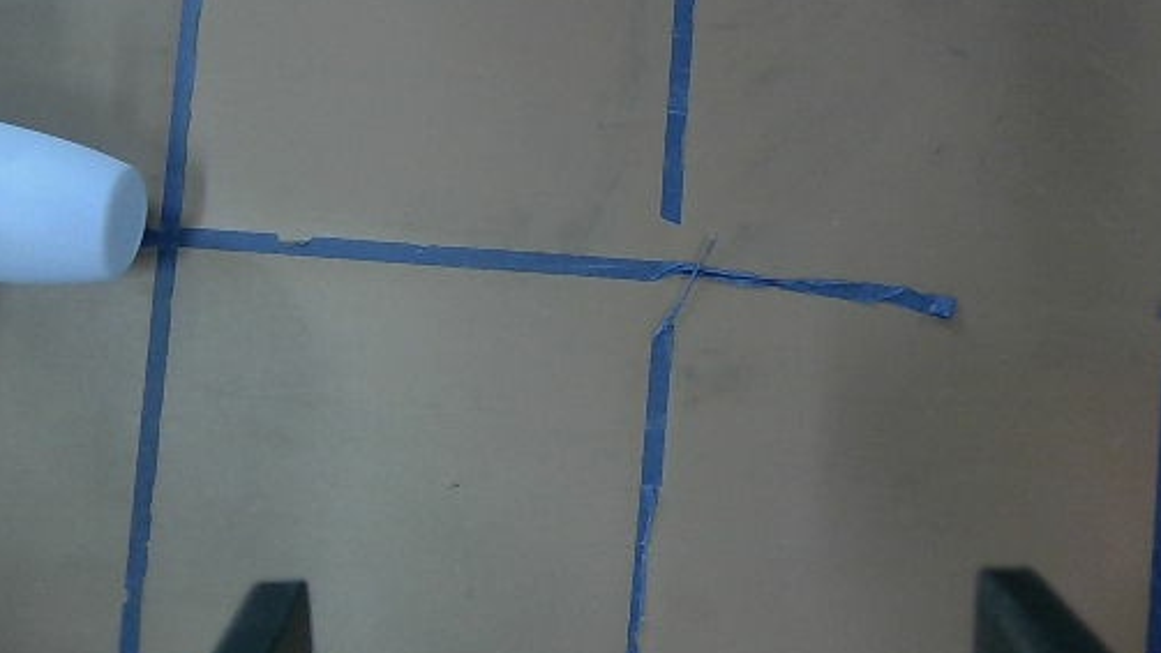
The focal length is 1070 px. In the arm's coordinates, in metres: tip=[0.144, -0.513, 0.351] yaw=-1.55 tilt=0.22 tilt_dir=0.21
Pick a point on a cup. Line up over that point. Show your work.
Cup: pixel (21, 206)
Going straight down, the gripper lands at: (622, 415)
Error right in the picture ≈ -0.258 m
Error up in the picture ≈ 0.099 m
Picture right, in the arm's axes = (cos(yaw), sin(yaw)) = (cos(-1.55), sin(-1.55)) = (0.021, -1.000)
Picture up, in the arm's axes = (-sin(yaw), cos(yaw)) = (1.000, 0.021)
Move = error right × picture right + error up × picture up = -0.258 × (0.021, -1.000) + 0.099 × (1.000, 0.021) = (0.094, 0.260) m
Target = tip + move = (0.144, -0.513) + (0.094, 0.260) = (0.238, -0.253) m
Distance to move = √(0.094² + 0.260²) = 0.276 m
Lined up to begin with (within 0.02 m)? 0.276 ≥ 0.02, so no
